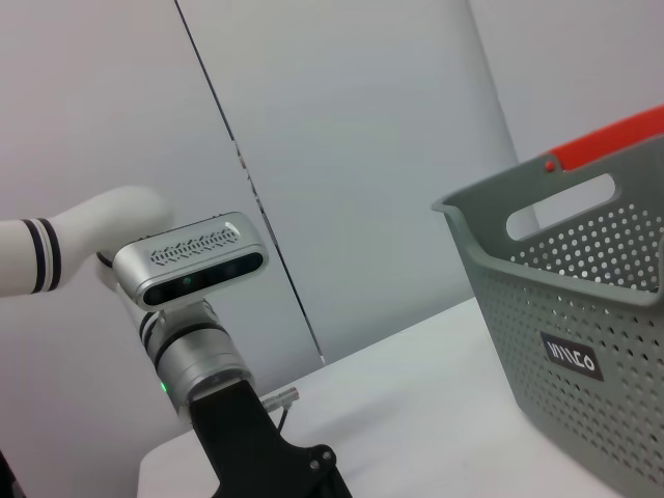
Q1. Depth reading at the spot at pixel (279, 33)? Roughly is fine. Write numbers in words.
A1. Seventy-nine centimetres.

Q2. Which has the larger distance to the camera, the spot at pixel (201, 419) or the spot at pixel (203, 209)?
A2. The spot at pixel (203, 209).

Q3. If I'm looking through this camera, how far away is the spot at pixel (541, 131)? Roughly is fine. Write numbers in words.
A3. Seventy-nine centimetres.

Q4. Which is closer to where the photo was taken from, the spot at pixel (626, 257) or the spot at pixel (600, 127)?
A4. The spot at pixel (626, 257).

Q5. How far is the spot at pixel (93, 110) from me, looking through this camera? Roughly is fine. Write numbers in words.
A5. Seventy-seven centimetres.

